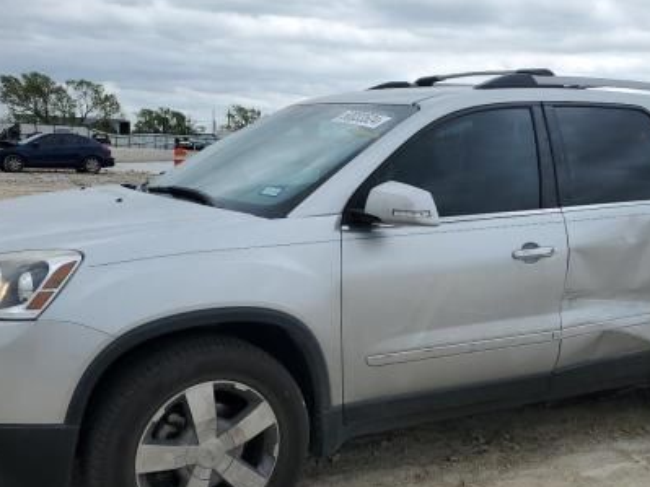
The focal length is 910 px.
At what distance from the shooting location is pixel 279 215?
11.1ft

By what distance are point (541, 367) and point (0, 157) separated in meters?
27.2

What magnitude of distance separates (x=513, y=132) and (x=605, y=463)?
1611mm

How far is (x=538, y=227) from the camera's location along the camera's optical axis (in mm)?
3847

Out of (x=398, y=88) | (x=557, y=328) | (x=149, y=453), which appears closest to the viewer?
(x=149, y=453)

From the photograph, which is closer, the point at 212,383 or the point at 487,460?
the point at 212,383

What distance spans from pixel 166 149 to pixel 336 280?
241ft

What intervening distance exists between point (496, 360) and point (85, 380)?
170 cm

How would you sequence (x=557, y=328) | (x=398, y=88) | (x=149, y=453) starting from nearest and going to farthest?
(x=149, y=453) → (x=557, y=328) → (x=398, y=88)

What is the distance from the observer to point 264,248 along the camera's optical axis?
3272mm

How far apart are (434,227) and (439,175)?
0.91 feet

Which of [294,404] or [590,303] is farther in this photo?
[590,303]

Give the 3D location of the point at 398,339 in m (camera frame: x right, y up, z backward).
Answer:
(0.28, -0.37, -3.51)

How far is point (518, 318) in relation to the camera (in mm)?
3779

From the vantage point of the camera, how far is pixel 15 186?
844 inches

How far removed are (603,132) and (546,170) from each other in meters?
0.47

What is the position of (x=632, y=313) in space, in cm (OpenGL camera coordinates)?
(142, -32, -415)

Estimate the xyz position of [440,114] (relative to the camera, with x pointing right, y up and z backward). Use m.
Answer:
(0.48, 0.53, -3.80)

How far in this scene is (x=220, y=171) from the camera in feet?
13.5

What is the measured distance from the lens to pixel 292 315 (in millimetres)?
3258

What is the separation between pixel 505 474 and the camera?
4024 mm

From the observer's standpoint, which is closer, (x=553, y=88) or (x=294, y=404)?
(x=294, y=404)

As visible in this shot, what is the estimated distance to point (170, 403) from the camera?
3.06m
